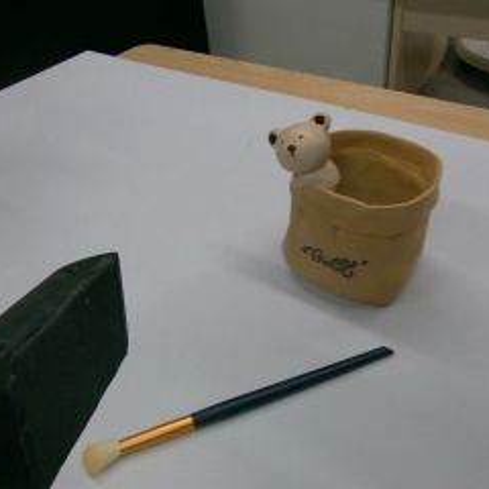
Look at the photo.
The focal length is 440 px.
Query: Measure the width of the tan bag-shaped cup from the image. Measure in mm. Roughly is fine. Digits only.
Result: 72
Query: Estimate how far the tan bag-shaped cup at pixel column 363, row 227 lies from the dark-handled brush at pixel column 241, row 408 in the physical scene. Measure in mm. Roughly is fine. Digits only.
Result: 107
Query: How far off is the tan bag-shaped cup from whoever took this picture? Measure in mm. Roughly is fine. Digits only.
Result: 217
